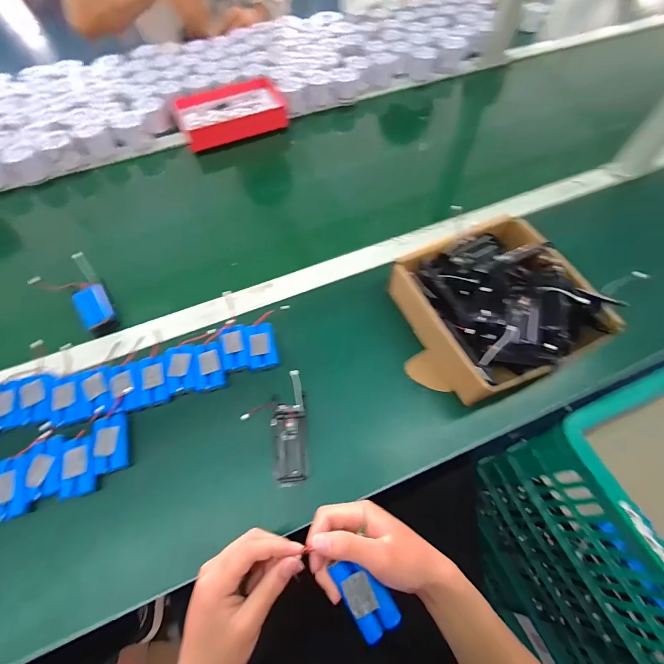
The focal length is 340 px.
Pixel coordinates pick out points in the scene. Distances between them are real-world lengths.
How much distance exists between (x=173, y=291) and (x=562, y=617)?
1022 millimetres

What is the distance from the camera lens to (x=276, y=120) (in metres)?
0.720

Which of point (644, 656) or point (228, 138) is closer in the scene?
point (644, 656)

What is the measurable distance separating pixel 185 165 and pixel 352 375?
0.605 metres

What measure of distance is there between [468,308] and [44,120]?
0.877m

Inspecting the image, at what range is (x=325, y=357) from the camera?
52.0 cm

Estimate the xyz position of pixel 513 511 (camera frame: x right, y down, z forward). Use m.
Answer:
(0.295, 0.291, 0.548)

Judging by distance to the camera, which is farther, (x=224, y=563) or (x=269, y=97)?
(x=269, y=97)

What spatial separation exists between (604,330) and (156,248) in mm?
881

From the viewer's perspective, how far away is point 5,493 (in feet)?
1.243

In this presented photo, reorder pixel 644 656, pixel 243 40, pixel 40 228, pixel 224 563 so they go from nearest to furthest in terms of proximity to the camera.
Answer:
pixel 224 563 < pixel 644 656 < pixel 243 40 < pixel 40 228

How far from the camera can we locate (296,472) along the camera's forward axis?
394 millimetres

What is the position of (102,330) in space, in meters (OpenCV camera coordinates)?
(-0.337, -0.002, 0.494)

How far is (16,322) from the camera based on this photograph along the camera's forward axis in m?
1.379

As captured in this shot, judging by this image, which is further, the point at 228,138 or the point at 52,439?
the point at 228,138

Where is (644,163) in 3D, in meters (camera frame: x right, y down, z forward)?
(0.555, -0.299, 0.615)

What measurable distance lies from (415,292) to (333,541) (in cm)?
30.3

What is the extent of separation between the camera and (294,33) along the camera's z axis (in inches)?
33.10

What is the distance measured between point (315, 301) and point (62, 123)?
639 mm

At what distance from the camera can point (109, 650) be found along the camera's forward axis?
0.619m

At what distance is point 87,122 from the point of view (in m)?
0.663

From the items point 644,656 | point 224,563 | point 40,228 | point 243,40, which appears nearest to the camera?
point 224,563

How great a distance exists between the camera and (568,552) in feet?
1.417
